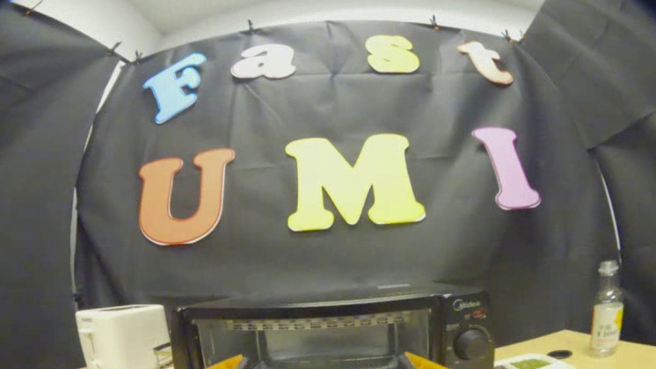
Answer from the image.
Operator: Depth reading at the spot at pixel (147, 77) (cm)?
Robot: about 103.2 centimetres
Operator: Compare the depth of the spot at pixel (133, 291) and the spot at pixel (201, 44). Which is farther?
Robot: the spot at pixel (201, 44)
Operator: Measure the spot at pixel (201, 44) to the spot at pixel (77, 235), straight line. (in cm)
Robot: about 104.3 centimetres
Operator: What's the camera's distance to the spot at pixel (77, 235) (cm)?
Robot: about 73.2 centimetres
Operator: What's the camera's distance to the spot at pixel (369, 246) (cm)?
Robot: about 69.4 centimetres
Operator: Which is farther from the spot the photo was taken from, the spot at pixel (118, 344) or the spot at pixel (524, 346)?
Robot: the spot at pixel (524, 346)
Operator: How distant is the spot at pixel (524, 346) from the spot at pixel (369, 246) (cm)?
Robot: about 48.1 centimetres
